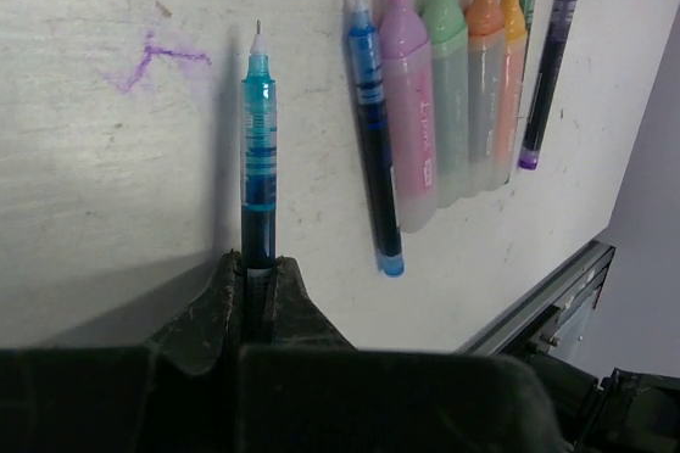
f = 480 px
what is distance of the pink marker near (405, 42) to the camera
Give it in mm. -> 160 mm
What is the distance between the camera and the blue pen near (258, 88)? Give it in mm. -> 119 mm
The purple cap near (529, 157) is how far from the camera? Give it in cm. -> 29.3 cm
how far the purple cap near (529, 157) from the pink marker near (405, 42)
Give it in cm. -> 17.4 cm
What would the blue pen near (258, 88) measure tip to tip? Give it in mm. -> 79 mm
